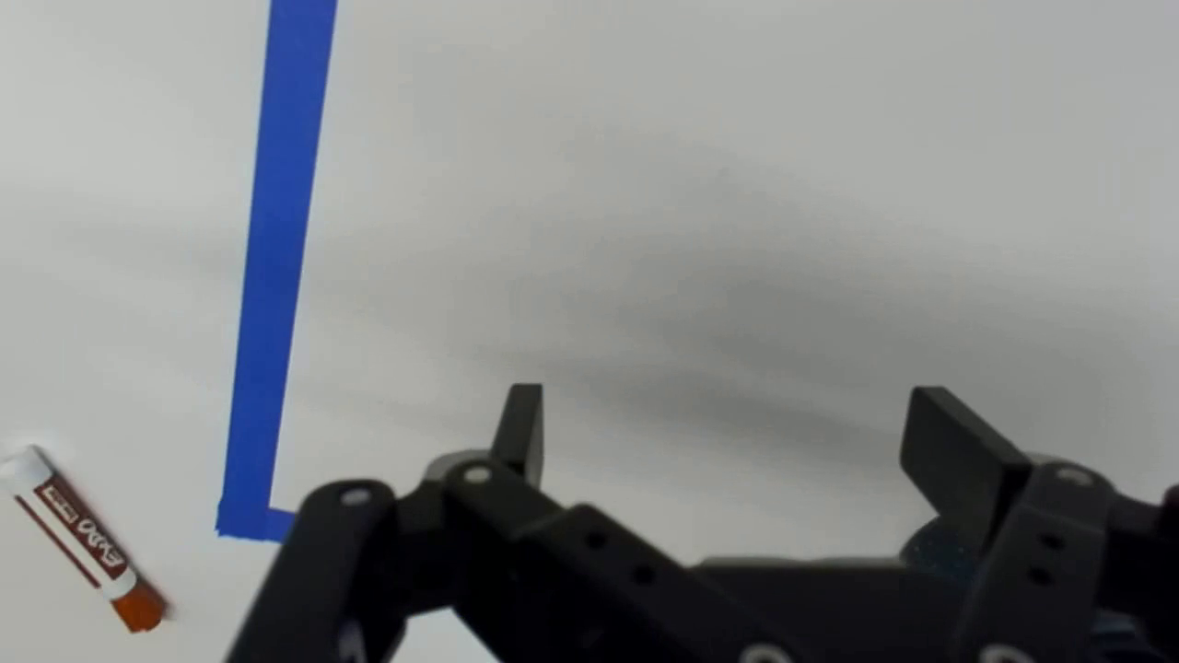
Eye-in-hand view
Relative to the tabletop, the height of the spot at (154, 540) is 0.000 meters.
